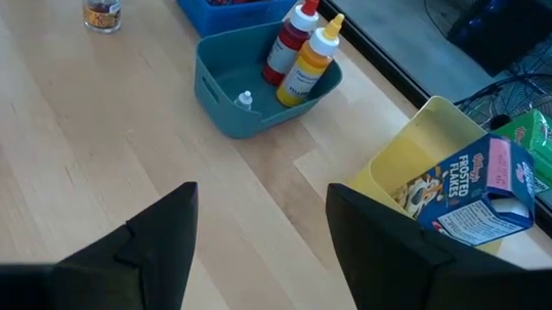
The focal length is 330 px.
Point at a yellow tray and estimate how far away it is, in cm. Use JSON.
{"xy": [439, 131], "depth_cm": 40.0}
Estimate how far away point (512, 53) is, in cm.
224.0
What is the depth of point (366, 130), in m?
0.420
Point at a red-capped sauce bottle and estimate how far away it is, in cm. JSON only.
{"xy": [299, 26], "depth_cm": 34.9}
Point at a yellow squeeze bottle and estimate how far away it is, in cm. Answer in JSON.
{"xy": [320, 47], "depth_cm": 33.3}
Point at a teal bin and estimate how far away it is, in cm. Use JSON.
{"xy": [232, 51], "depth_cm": 37.6}
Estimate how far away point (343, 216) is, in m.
0.092
